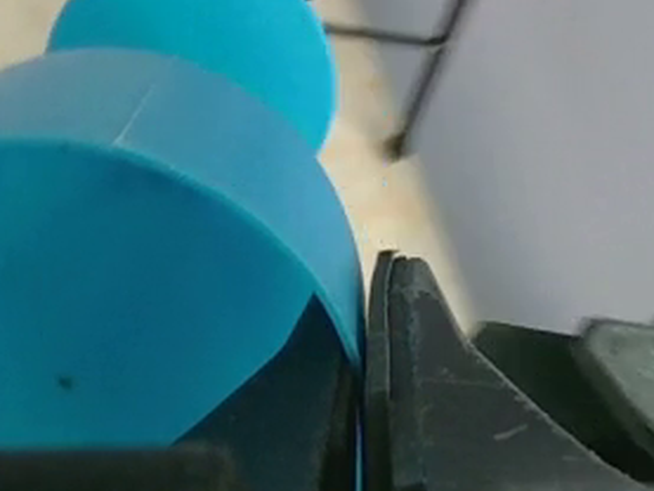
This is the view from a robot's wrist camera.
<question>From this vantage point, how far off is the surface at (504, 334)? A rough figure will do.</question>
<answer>0.38 metres.</answer>
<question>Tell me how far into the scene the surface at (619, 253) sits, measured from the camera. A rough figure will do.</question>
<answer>0.88 metres.</answer>
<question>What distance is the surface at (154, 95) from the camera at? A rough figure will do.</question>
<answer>0.13 metres.</answer>
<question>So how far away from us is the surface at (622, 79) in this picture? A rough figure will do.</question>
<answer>0.83 metres.</answer>
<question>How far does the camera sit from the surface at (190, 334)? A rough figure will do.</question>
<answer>0.17 metres.</answer>
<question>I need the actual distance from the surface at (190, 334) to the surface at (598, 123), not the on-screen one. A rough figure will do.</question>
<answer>0.74 metres.</answer>
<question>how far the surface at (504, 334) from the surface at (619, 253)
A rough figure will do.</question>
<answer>0.53 metres.</answer>
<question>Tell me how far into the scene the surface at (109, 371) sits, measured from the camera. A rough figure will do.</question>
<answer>0.17 metres.</answer>
